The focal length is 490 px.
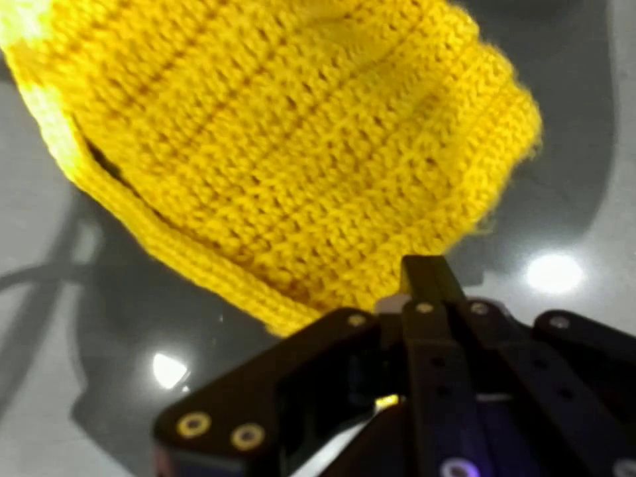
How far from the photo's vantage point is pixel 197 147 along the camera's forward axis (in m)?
0.184

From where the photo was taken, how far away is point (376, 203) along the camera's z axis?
0.606ft

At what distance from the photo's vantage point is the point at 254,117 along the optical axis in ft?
0.597

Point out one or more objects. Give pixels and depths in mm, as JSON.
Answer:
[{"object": "cloth", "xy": [285, 146], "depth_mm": 183}]

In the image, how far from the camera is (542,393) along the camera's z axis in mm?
87

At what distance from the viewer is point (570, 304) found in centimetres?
23.7

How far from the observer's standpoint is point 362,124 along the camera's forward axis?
18.1cm

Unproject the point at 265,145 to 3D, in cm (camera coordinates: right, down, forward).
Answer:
(-2.0, -3.5, 18.3)

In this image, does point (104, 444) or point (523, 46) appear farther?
point (523, 46)

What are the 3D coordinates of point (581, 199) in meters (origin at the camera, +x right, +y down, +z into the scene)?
(0.132, -0.020, 0.238)

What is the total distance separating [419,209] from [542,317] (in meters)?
0.074

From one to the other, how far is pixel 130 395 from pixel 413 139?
0.519ft

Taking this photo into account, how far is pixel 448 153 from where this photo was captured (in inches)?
7.34

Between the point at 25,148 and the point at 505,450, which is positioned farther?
the point at 25,148

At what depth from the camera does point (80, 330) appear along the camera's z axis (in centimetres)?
20.8

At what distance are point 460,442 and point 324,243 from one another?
117mm

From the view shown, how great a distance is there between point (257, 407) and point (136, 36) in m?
0.149

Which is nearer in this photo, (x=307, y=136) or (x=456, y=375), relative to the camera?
(x=456, y=375)
